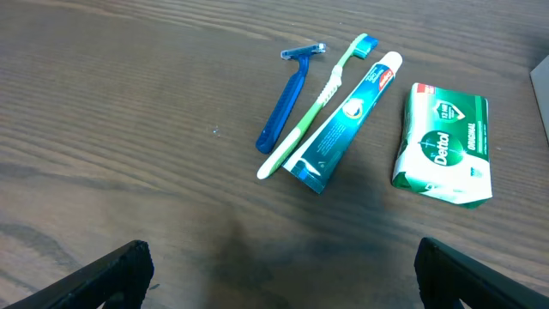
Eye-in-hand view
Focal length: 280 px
Taking the gripper as zero, is the green-and-white toothbrush at column 364, row 43's sideways error toward the camera's right or left?
A: right
B: left
Answer:
A
If the camera pans steadily, which direction, right or left, keeps the green-and-white toothbrush at column 364, row 43 in view the longest?
A: left
B: right
Answer:
B
